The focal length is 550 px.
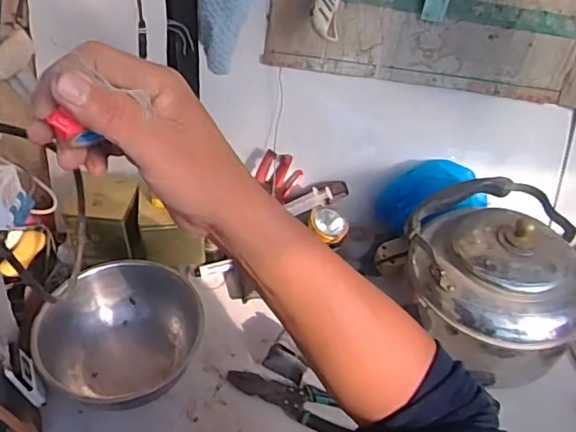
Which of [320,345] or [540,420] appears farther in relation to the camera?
[540,420]

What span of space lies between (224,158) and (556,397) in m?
0.607

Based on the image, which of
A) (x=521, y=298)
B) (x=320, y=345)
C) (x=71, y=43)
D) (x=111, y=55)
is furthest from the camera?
(x=71, y=43)

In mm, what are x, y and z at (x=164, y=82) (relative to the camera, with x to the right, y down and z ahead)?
(-70, -76, 313)

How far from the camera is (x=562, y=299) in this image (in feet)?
2.129

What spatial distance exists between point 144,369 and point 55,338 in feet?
0.385

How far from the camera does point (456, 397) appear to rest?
392mm

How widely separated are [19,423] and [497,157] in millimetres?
848

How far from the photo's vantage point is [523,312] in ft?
2.088

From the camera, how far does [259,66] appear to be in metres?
0.793

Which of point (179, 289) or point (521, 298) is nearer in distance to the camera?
point (521, 298)

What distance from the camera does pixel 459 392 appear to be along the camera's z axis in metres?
0.397

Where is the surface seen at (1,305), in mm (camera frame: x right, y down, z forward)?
(-325, 102, 623)

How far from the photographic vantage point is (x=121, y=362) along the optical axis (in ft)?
2.366

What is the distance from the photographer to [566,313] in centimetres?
65.9

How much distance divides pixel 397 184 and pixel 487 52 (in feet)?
0.762

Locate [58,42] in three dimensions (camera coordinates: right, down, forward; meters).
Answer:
(-0.326, -0.246, 0.779)

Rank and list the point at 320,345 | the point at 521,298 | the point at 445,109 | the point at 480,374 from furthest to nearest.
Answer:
the point at 445,109
the point at 480,374
the point at 521,298
the point at 320,345

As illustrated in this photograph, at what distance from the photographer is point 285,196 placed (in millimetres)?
843

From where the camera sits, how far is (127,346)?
0.738 m

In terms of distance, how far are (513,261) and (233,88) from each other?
1.480ft

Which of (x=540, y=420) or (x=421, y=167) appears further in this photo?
(x=421, y=167)

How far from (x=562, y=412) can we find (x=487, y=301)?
204mm
